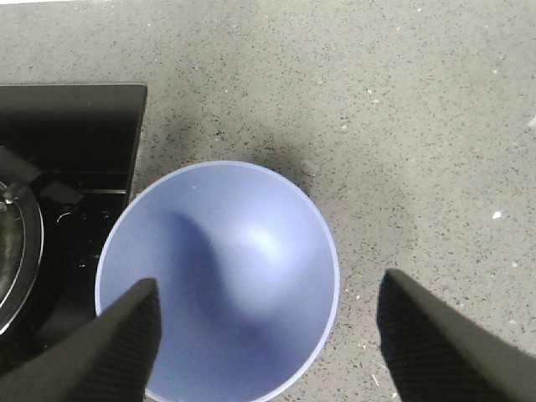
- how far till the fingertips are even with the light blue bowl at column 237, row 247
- 7.1 inches
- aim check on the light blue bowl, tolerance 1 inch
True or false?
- false
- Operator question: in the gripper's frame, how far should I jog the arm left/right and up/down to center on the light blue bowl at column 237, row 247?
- left by 0.9 inches, down by 3.1 inches
